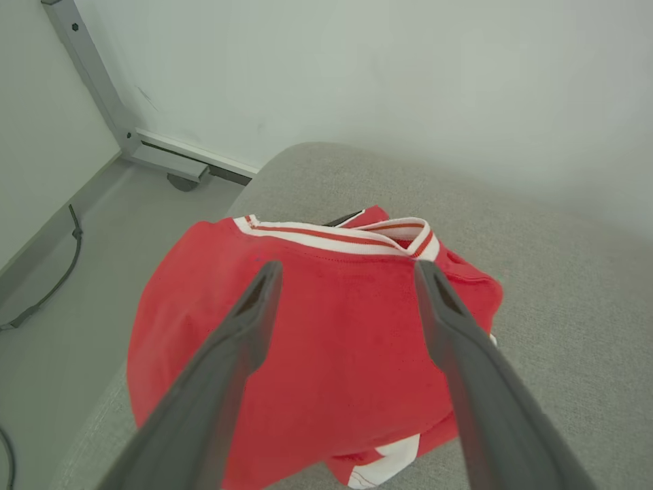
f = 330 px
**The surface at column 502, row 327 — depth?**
It's about 0.255 meters away.

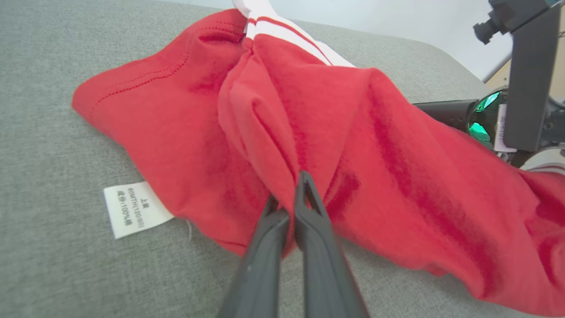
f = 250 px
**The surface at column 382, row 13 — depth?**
It's about 0.618 meters away.

